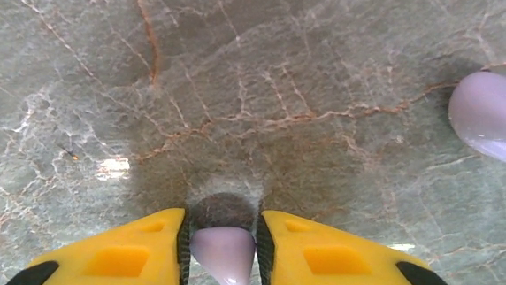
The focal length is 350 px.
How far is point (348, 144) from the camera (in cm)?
8.0
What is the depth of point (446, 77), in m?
0.072
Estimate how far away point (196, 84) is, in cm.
7.6
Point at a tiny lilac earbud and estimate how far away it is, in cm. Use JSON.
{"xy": [224, 249], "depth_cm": 8.5}
